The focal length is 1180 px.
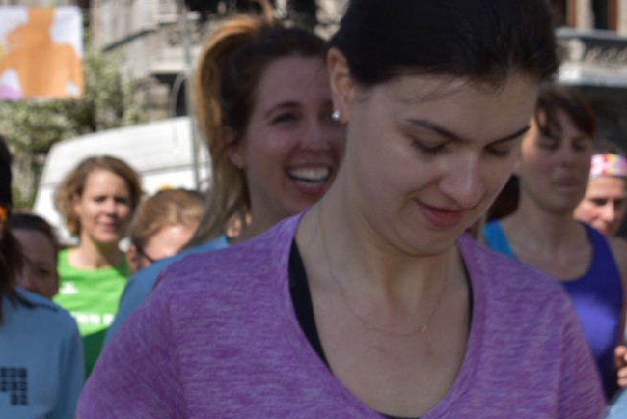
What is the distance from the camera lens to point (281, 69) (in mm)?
2632

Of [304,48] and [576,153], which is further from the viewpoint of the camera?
[576,153]

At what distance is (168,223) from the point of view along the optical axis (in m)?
4.64

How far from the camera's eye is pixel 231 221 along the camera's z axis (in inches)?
110

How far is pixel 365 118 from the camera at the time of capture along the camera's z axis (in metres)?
1.58

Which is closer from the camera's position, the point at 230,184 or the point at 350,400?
the point at 350,400

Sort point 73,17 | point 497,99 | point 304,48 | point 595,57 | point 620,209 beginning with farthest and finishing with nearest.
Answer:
point 595,57 > point 73,17 > point 620,209 > point 304,48 > point 497,99

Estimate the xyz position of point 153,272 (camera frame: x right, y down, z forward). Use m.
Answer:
(-0.35, 0.14, 2.57)

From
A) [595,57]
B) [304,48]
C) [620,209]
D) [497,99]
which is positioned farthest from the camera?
[595,57]

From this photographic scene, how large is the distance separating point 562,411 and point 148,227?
320 cm

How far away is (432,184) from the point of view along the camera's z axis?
1.53 meters

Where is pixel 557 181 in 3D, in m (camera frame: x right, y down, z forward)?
(0.80, -0.09, 3.90)

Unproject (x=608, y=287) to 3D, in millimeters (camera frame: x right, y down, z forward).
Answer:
(935, 246, 3746)

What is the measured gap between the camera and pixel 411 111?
4.91 feet

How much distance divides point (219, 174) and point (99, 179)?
9.29ft

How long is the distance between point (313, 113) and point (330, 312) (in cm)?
102

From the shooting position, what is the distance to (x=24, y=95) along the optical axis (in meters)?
7.31

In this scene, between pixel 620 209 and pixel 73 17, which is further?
pixel 73 17

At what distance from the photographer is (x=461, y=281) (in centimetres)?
174

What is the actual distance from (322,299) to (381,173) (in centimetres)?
21

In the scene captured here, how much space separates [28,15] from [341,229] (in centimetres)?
586

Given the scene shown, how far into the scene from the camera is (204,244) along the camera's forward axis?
2.67 metres

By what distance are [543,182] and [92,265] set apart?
250 centimetres
